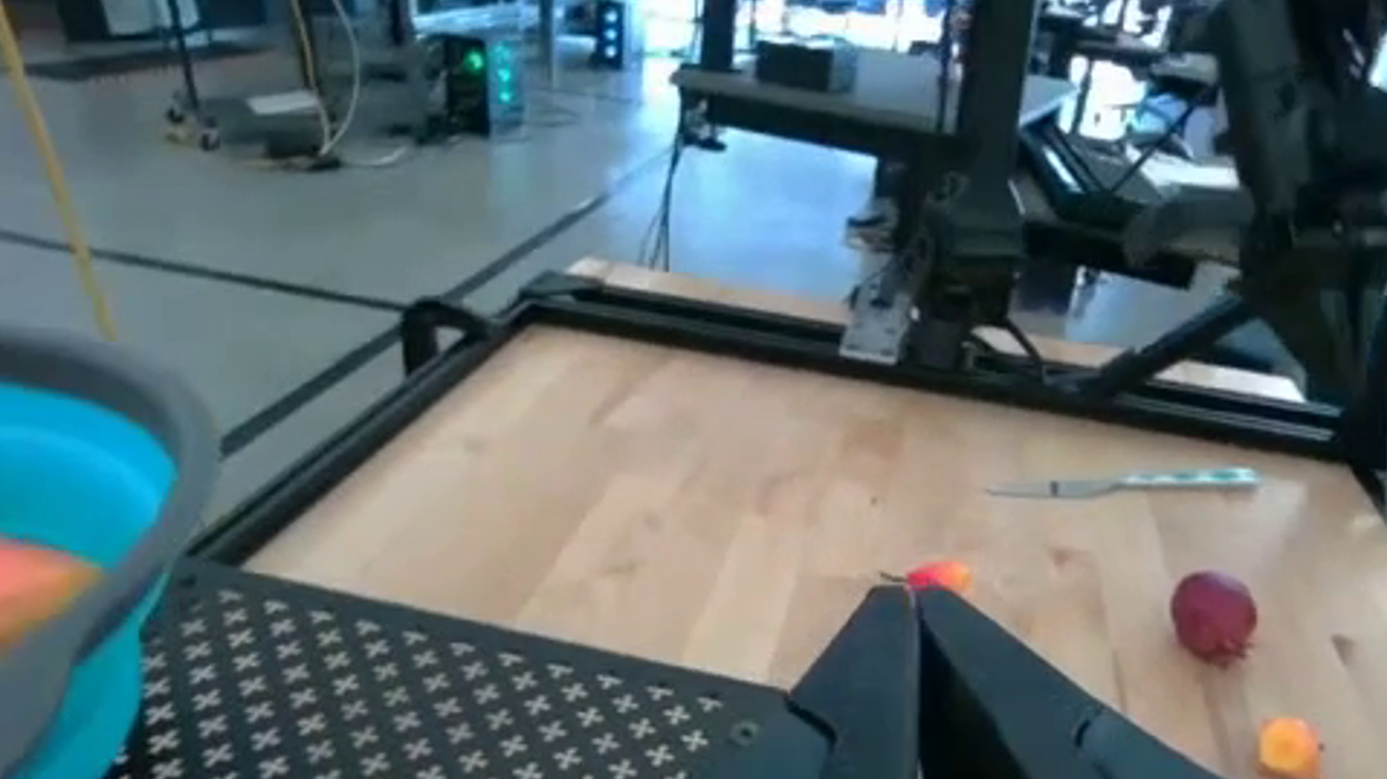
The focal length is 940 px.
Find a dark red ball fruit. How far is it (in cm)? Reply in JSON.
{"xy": [1211, 603], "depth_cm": 53.2}
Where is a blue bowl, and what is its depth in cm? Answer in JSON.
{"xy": [47, 435], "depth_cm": 26.4}
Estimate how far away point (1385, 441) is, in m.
0.76
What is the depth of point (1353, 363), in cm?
43.4
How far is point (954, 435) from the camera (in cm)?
74.7
